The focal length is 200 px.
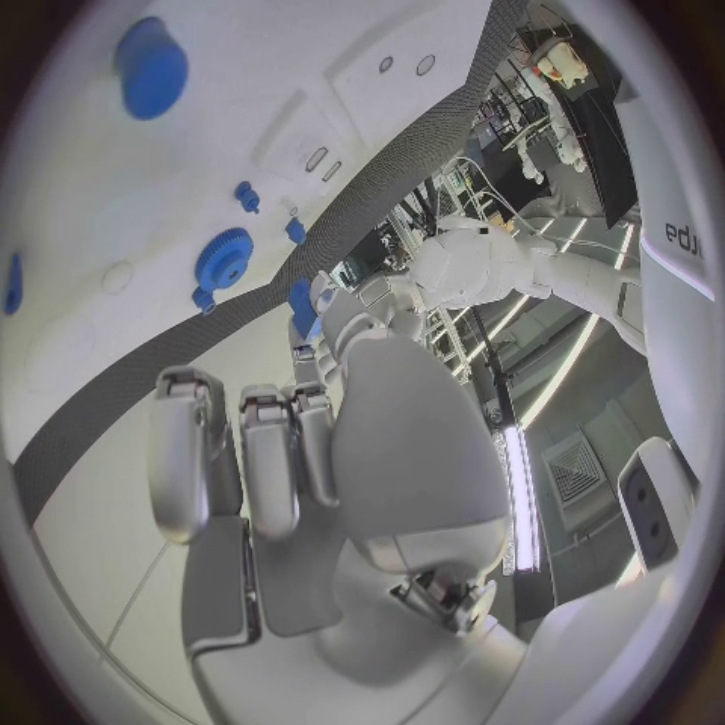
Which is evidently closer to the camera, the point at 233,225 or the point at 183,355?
the point at 233,225

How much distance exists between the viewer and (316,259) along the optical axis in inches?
18.37

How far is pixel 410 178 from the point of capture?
408 millimetres

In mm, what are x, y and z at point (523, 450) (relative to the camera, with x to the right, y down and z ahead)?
(512, 214, 477)

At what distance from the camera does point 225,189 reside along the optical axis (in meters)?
0.108

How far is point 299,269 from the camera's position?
435mm

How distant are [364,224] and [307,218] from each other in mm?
314

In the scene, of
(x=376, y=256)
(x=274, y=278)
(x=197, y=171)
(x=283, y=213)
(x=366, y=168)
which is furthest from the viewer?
(x=376, y=256)

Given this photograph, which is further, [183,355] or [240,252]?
[183,355]

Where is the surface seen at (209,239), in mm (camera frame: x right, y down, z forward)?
(-121, -82, 133)

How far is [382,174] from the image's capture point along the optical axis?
29.7 centimetres

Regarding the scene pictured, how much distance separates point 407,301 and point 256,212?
18.5 centimetres

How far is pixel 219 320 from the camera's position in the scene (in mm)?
290

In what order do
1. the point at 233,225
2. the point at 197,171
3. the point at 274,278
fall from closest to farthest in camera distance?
the point at 197,171 < the point at 233,225 < the point at 274,278

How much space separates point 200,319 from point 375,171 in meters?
0.311

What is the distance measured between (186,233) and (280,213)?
10.9 centimetres

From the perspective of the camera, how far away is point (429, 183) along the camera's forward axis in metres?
0.576

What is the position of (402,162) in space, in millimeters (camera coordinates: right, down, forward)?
(85, -289, 294)

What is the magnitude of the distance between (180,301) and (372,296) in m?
0.214

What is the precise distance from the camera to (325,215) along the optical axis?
11.37 inches

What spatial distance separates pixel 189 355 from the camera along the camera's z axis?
0.274 metres

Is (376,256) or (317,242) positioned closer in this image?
(317,242)

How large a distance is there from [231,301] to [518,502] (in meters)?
0.785
